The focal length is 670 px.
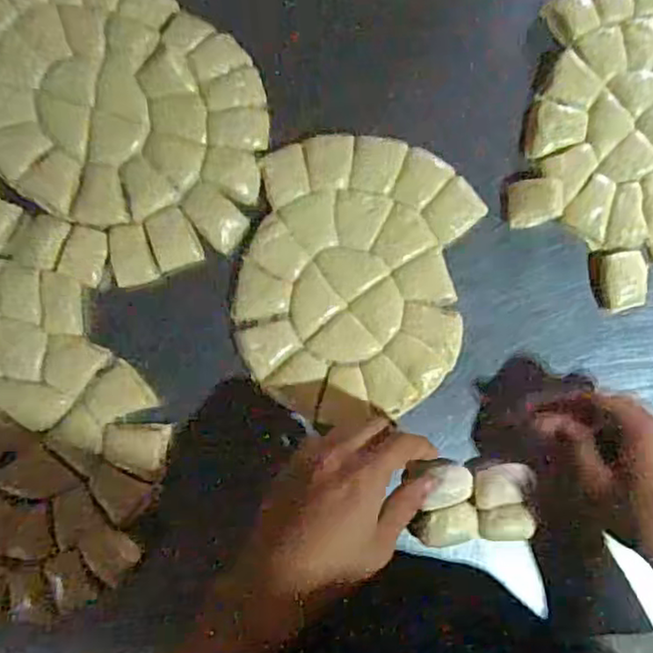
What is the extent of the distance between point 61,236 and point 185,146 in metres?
0.114

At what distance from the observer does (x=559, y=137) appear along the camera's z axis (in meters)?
0.510

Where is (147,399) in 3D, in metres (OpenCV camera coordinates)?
(-0.134, 0.057, 0.510)

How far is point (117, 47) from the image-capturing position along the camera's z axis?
0.526 metres

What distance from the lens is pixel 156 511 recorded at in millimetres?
503

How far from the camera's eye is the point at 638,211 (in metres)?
0.500

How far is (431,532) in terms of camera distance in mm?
478

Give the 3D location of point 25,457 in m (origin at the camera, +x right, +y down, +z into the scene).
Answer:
(-0.224, 0.099, 0.504)

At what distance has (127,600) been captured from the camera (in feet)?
1.605

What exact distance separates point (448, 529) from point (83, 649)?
0.280m

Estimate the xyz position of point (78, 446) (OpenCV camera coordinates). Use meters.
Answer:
(-0.183, 0.091, 0.501)

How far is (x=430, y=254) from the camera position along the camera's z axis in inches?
19.90

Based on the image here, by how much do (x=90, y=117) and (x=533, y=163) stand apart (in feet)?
1.087

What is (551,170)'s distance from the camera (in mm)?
509

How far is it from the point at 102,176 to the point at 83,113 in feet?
0.156

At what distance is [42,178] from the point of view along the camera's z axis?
1.713 ft

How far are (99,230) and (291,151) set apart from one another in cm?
15.4

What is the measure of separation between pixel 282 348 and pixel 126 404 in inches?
4.89
